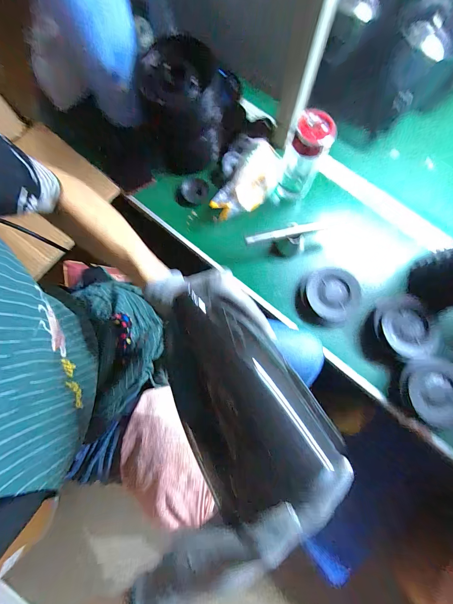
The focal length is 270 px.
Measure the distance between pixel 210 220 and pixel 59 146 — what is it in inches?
14.83

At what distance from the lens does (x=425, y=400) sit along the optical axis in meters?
0.498

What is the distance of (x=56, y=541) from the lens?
63.0cm

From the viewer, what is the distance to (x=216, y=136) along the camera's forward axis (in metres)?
0.557

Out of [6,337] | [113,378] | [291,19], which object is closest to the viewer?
[6,337]

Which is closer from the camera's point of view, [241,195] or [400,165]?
[241,195]

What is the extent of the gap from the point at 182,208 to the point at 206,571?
57.8 cm

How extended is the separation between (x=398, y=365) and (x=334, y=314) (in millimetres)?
150

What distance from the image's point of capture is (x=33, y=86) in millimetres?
610

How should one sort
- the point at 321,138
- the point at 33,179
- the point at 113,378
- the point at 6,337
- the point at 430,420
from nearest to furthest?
the point at 6,337 < the point at 33,179 < the point at 113,378 < the point at 321,138 < the point at 430,420

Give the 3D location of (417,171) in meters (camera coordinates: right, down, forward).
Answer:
(0.499, -0.340, 0.696)

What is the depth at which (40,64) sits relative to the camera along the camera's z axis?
21.62 inches

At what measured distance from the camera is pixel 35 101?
64.9 centimetres

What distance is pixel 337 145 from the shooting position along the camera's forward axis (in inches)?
27.00

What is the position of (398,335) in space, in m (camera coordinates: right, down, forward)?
(0.335, 0.066, 0.520)

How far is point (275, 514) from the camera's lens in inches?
7.36

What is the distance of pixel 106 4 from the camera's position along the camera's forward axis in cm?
44.2

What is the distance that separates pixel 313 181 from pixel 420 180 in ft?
1.151

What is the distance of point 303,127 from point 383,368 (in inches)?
18.48

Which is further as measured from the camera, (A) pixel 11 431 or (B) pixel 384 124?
(B) pixel 384 124

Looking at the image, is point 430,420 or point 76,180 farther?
point 430,420

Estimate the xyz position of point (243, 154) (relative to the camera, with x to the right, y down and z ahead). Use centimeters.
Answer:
(3.7, -32.1, 58.2)

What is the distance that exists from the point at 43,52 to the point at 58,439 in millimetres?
705
